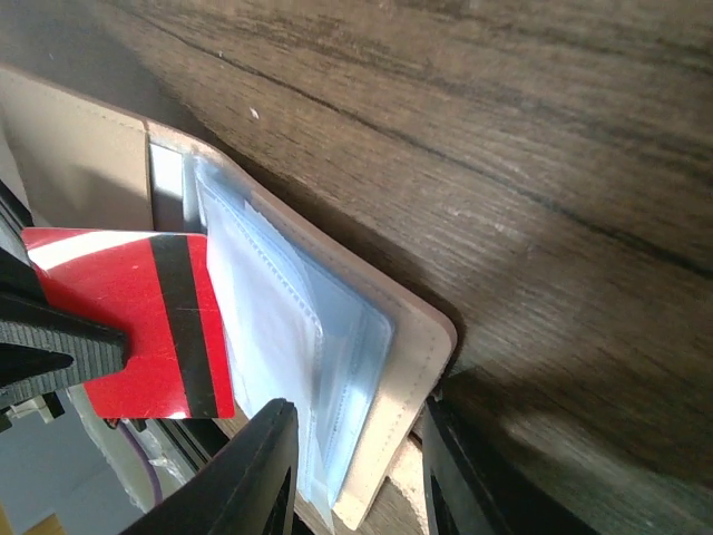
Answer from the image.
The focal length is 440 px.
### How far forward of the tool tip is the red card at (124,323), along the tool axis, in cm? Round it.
5

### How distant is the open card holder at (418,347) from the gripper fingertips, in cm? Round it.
2

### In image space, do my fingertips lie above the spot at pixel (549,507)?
yes

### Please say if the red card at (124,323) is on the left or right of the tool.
left

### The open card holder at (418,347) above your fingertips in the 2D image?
yes

